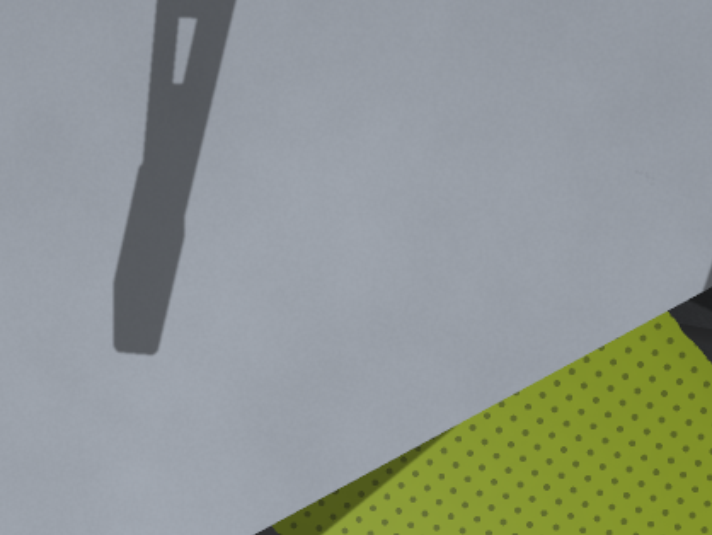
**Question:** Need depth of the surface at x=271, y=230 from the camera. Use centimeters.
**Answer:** 15 cm

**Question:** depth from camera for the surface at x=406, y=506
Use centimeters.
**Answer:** 106 cm

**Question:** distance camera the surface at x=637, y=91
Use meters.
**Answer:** 0.15 m

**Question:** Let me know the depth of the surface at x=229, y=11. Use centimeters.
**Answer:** 15 cm

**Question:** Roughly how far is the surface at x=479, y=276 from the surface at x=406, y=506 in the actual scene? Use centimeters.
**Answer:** 97 cm

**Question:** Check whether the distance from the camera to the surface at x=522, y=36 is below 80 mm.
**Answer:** No

